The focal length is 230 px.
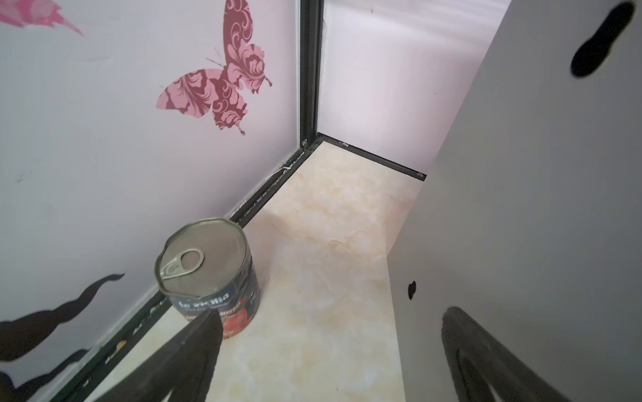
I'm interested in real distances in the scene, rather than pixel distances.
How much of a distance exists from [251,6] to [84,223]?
0.298 m

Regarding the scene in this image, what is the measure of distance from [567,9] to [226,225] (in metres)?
0.264

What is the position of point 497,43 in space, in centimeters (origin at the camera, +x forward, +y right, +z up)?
(13.8, 11.2, 9.3)

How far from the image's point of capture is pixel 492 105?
0.461 ft

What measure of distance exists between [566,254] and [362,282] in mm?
243

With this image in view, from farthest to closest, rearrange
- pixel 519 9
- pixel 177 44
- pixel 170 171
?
1. pixel 170 171
2. pixel 177 44
3. pixel 519 9

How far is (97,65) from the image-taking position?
19.6 cm

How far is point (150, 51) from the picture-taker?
22.4 centimetres

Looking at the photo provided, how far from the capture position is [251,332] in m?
0.273

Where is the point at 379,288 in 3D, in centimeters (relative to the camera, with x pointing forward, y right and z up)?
(31.3, 7.9, -10.7)

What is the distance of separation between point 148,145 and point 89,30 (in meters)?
0.102

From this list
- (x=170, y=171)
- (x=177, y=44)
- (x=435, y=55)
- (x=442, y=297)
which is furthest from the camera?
(x=435, y=55)

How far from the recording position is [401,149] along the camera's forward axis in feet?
1.562

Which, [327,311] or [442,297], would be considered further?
[327,311]

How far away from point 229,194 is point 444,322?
1.255ft

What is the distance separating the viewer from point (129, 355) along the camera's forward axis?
0.254 m

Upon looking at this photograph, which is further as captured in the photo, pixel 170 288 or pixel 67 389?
pixel 67 389

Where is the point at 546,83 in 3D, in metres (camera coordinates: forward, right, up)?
(0.104, 0.108, 0.052)

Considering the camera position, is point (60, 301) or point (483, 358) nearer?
point (483, 358)

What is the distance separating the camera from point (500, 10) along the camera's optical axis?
0.284 m

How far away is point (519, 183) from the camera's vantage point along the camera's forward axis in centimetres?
11.7

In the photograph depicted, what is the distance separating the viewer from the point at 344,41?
40.0cm

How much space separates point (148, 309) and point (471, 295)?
0.382m
